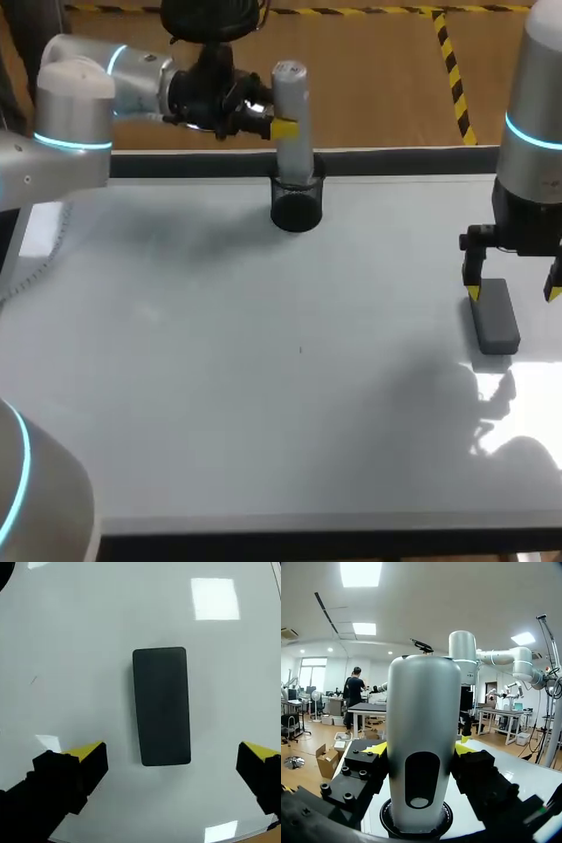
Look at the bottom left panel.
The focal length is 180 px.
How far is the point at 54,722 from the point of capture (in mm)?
215

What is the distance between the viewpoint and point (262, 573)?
0.154 meters

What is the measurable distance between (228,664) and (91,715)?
0.165m

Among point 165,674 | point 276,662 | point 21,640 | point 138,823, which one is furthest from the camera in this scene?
point 138,823

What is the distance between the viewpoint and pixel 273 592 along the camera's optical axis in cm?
15.7

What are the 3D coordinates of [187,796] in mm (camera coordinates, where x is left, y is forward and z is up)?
(-57, 217, -127)

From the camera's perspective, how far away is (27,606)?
7.58 inches

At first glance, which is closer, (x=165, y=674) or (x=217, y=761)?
(x=165, y=674)

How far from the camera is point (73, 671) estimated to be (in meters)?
0.201

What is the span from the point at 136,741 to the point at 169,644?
114 millimetres

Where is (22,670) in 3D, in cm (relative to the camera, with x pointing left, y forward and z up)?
(16.1, 20.8, 3.6)

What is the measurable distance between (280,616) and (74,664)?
0.858 feet

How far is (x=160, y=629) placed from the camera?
0.183 meters

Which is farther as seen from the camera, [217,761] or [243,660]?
[217,761]

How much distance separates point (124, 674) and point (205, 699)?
0.092 metres

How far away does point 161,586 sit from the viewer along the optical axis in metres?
0.174

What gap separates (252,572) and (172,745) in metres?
0.229

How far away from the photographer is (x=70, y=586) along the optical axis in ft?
0.601

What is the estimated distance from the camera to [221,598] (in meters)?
0.169

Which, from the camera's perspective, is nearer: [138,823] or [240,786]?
[240,786]

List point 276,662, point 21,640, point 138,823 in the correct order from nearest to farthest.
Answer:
point 276,662, point 21,640, point 138,823

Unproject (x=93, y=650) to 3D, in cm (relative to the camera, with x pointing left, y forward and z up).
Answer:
(5.4, 19.4, 5.6)

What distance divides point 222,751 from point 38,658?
25.3 centimetres
